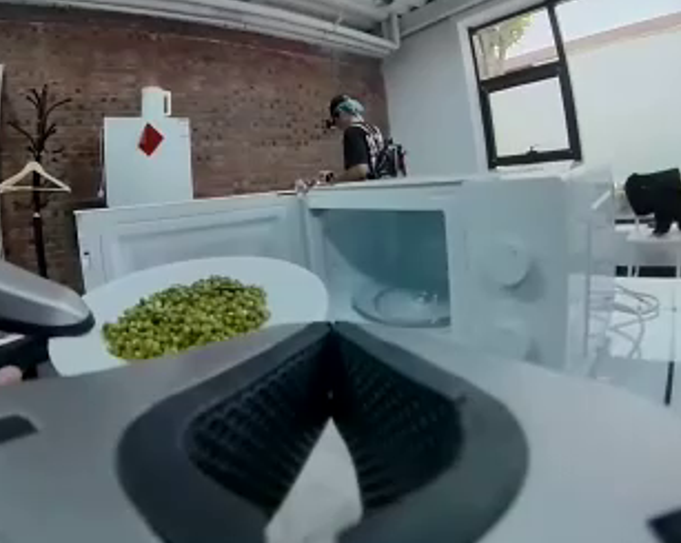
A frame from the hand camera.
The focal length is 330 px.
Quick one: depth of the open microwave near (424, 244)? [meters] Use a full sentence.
The depth of the open microwave near (424, 244) is 0.68 metres.
